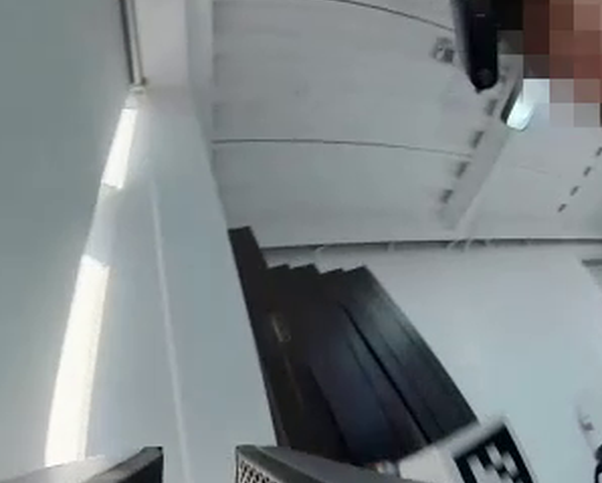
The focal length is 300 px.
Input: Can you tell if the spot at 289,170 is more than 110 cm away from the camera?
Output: Yep.
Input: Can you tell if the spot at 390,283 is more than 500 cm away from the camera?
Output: Nope.
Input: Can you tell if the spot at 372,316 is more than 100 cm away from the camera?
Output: Nope.
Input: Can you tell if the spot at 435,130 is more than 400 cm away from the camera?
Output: Nope.
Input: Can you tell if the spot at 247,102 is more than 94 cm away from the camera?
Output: Yep.
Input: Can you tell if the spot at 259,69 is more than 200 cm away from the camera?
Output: Nope.
